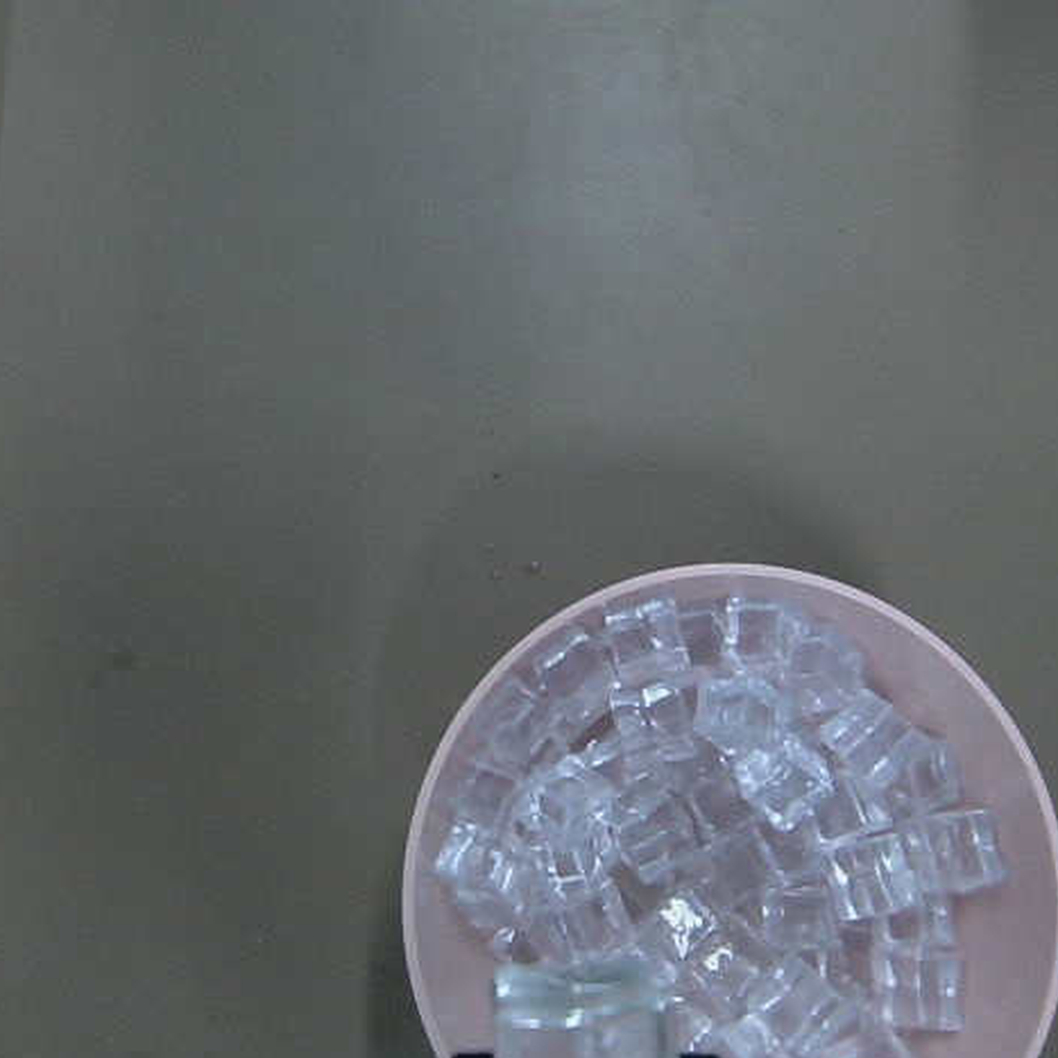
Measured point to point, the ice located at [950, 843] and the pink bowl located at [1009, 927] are 1.1 in apart.
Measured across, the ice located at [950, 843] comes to 1.0 in.
